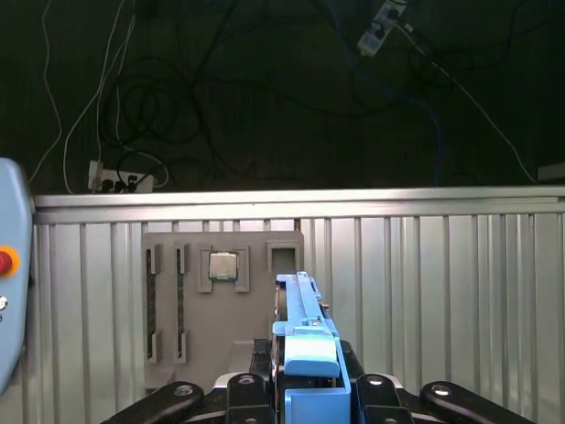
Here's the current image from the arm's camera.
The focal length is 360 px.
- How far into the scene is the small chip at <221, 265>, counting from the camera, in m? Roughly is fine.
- 0.45 m.
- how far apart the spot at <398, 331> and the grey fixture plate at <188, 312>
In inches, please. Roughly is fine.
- 11 in.
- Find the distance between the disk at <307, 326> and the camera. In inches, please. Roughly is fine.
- 6 in.
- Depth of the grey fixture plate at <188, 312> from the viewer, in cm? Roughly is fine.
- 46 cm.
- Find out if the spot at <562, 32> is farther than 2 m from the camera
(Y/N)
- N.
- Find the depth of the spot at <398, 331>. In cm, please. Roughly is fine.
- 48 cm.
